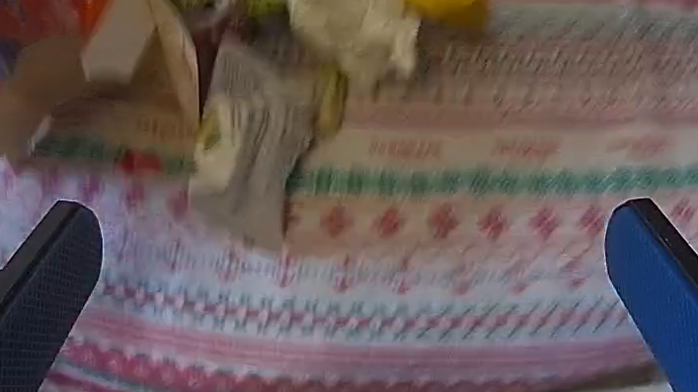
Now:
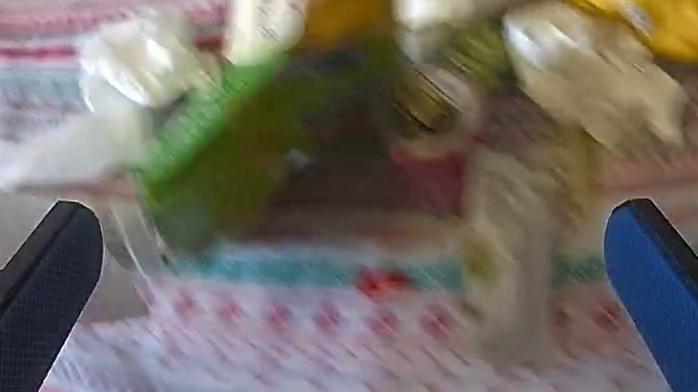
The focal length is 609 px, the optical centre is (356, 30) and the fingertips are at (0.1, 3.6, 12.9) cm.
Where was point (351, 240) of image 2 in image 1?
[130, 131]
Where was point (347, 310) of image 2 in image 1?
[107, 182]
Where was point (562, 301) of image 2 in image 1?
[297, 204]
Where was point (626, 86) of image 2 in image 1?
[377, 27]
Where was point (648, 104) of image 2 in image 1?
[391, 42]
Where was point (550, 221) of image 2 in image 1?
[290, 126]
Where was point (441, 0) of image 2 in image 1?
out of view
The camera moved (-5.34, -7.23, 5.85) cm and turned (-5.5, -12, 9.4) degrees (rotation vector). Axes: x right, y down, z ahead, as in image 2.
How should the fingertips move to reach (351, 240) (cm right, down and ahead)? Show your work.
Match in image 1: (130, 131)
Lens distortion: large, but it mostly cancels out here
Without the rotation = (130, 131) rotated by (5.5, 12, -9.4) degrees = (281, 91)
Disparity in y = 91 - 240 = -149 px
Pixels from centre = 91 - 30 = 61 px
Depth = (focal length × move down - pixels from centre × move ahead) / disparity = (609 × (-7.23) - 61 × 5.85) / (-149) = (-4403.07 - 356.85) / (-149) = -4759.92 / (-149) = 31.9 cm
Right of the camera ≈ -0.2 cm
Down from the camera ≈ 11.5 cm
Offset = (right, down, depth) - fingertips = (-0.2, 11.5, 31.9) - (0.1, 3.6, 12.9) = (-0.3, 7.9, 19.0) cm
Would closing now pinch that exact spot? no
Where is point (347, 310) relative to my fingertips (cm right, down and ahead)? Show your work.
Match in image 1: (107, 182)
Lens distortion: large, but it mostly cancels out here
Without the rotation = (107, 182) rotated by (5.5, 12, -9.4) degrees = (270, 140)
Disparity in y = 140 - 310 = -170 px
Pixels from centre = 140 - 30 = 110 px
Depth = (focal length × move down - pixels from centre × move ahead) / disparity = (609 × (-7.23) - 110 × 5.85) / (-170) = (-4403.07 - 643.5) / (-170) = -5046.57 / (-170) = 29.7 cm
Right of the camera ≈ -0.5 cm
Down from the camera ≈ 14.7 cm
Offset = (right, down, depth) - fingertips = (-0.5, 14.7, 29.7) - (0.1, 3.6, 12.9) = (-0.6, 11.1, 16.8) cm
Would closing now pinch that exact spot? no
